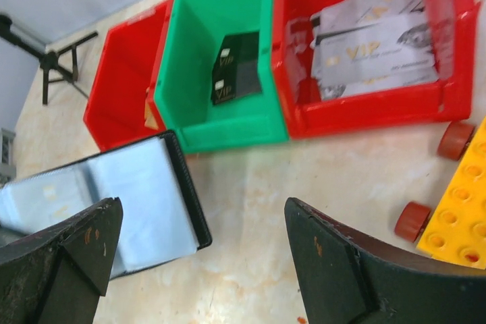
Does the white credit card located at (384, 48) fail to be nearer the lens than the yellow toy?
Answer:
yes
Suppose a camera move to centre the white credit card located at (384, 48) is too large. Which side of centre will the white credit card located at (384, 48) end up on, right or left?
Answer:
left
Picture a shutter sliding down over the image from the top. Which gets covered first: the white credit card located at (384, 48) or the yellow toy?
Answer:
the white credit card
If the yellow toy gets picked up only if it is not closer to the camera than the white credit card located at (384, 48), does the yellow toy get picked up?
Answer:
no
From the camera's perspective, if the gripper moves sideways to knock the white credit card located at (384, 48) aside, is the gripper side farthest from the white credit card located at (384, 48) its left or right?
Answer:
left
